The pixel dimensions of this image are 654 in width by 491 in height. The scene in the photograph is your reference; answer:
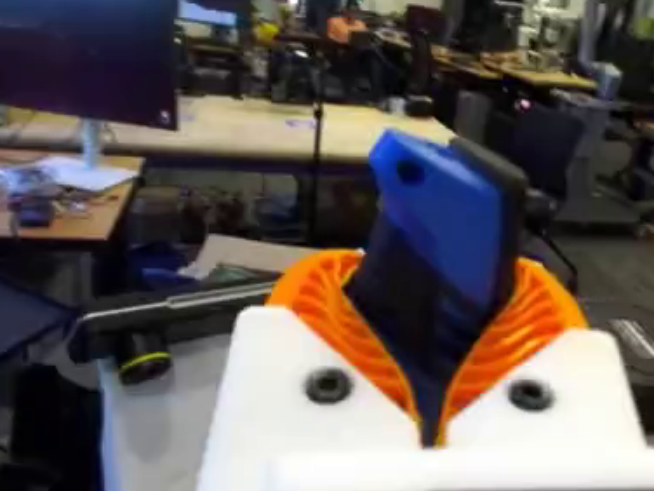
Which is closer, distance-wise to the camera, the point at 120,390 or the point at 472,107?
the point at 120,390

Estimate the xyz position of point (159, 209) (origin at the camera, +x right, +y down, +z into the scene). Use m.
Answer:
(-0.616, -0.137, 2.481)

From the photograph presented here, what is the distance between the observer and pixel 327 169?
2125 millimetres

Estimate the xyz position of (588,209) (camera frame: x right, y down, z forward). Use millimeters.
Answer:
(1454, -196, 3378)

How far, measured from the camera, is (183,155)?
1992 mm

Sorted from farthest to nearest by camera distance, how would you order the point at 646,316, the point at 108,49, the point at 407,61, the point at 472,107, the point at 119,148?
the point at 407,61, the point at 472,107, the point at 119,148, the point at 108,49, the point at 646,316

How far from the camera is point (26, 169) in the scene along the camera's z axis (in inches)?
61.26

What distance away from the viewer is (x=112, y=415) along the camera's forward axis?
0.894 ft

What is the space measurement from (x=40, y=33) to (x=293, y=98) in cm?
143.7

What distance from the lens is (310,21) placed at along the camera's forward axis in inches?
165.77

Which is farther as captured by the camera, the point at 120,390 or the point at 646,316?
the point at 646,316

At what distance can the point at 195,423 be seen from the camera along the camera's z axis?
284 mm

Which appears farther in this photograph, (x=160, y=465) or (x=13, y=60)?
(x=13, y=60)

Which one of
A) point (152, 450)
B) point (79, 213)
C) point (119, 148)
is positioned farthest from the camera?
point (119, 148)

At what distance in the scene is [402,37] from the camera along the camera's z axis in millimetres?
4655

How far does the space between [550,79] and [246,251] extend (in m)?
2.831

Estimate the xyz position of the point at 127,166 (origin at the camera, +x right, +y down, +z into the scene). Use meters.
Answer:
(-0.495, -0.203, 1.684)

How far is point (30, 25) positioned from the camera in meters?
1.523

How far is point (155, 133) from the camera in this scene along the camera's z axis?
2063 millimetres

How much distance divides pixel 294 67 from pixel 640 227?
2075 mm

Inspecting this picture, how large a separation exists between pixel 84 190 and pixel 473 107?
2775 mm

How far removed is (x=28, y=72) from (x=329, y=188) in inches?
47.68

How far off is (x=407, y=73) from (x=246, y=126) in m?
2.385
